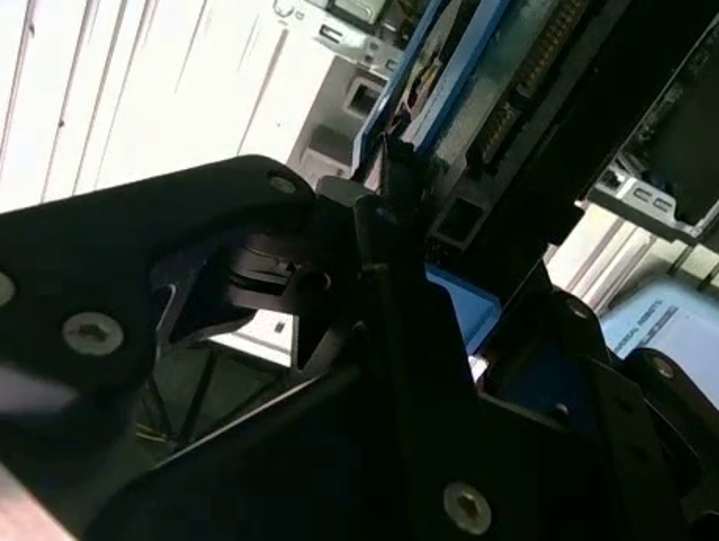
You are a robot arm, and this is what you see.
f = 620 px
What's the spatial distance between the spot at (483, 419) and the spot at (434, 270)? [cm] 4.4 cm
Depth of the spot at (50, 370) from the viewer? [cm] 6.5 cm
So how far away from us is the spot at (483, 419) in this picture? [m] 0.078 m
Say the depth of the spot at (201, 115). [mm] 526 mm
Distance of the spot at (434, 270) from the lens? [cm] 11.7 cm
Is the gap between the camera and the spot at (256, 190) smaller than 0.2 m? yes
